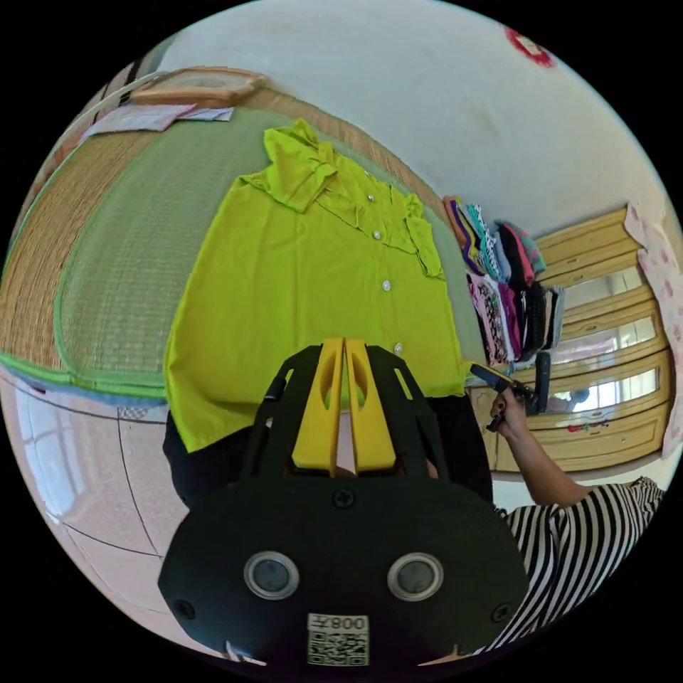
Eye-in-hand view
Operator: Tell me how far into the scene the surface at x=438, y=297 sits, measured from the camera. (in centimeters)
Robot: 54.8
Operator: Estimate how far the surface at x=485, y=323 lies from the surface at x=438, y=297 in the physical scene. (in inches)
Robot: 18.1
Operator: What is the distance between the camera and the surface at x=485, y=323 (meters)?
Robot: 0.798
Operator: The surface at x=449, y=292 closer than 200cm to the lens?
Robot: yes
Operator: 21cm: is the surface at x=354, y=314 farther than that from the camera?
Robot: yes
